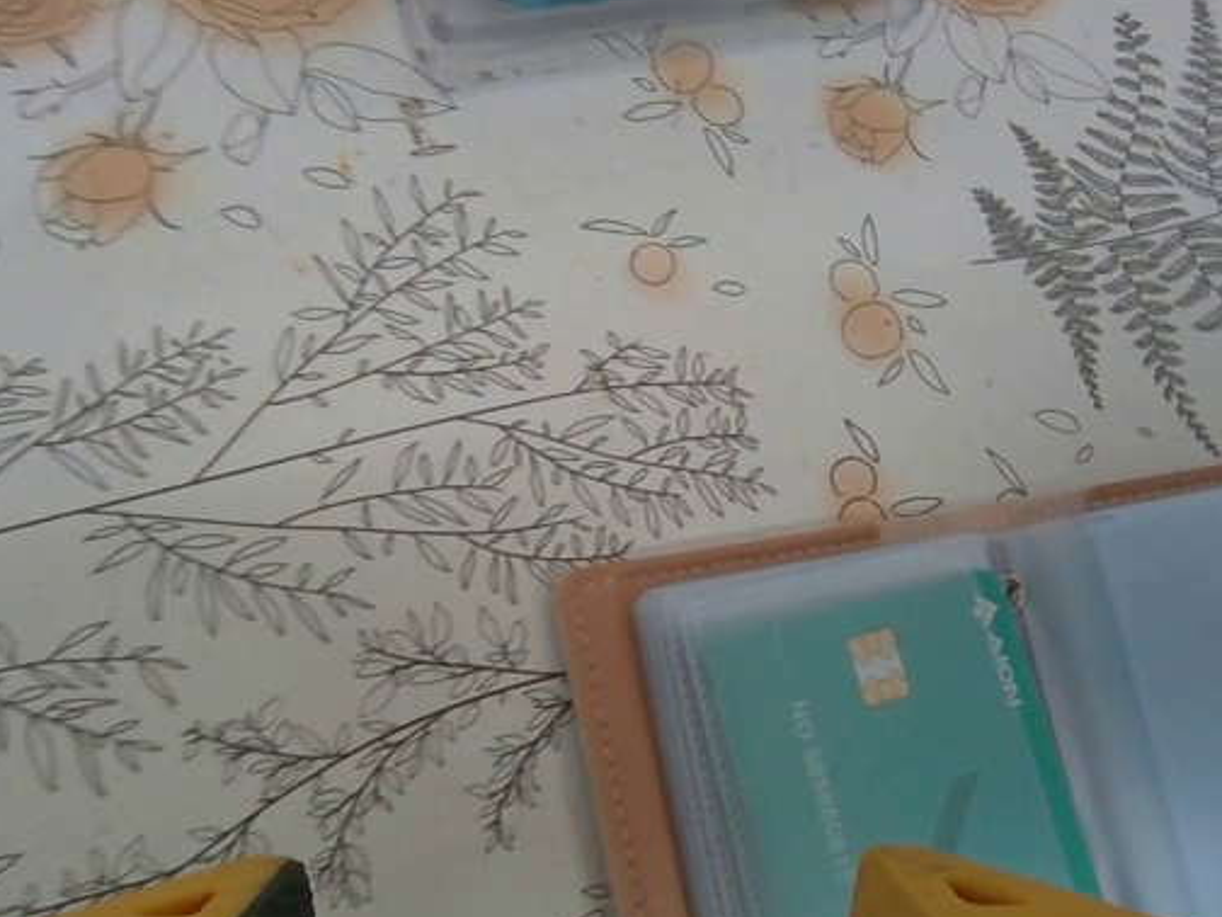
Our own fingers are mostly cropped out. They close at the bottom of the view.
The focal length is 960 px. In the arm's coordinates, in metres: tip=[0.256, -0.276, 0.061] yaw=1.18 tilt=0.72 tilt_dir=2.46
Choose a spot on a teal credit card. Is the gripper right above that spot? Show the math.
Teal credit card: at (886, 719)
Going straight down, the gripper lands at: (497, 859)
Gap right in the image ≈ 0.060 m
Gap up in the image ≈ 0.019 m
Image right, in the arm's axes = (cos(yaw), sin(yaw)) = (cos(1.18), sin(1.18)) = (0.381, 0.925)
Image up, in the arm's axes = (-sin(yaw), cos(yaw)) = (-0.925, 0.381)
Move = gap right * image right + gap up * image up = 0.060 * (0.381, 0.925) + 0.019 * (-0.925, 0.381) = (0.005, 0.063) m
Target = tip + move = (0.256, -0.276) + (0.005, 0.063) = (0.261, -0.213) m
Length of the move = sqrt(0.005^2 + 0.063^2) = 0.063 m
Lined up (within 0.02 m)? 0.063 >= 0.02, so no
